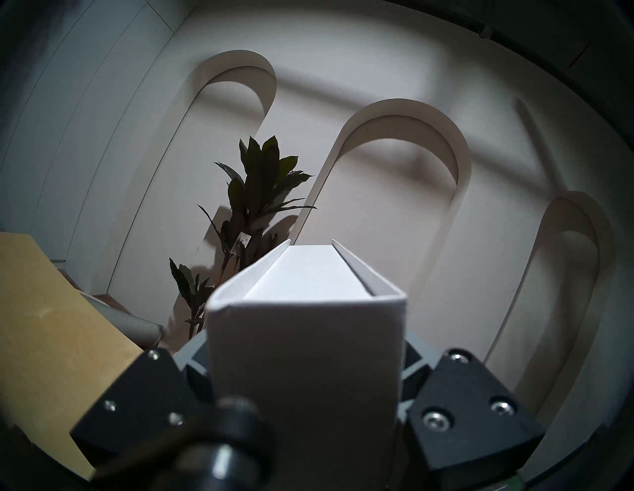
How far off is point [119, 236] from whoever took this picture in feet?
=> 5.7
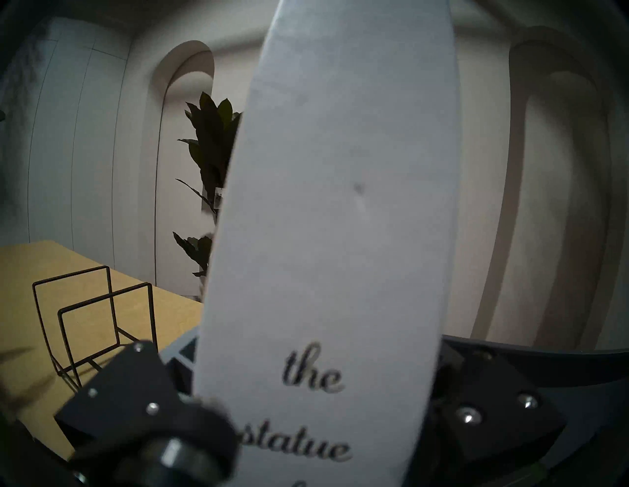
How far off is point [467, 295] from whoever took this picture in feet?
=> 3.7
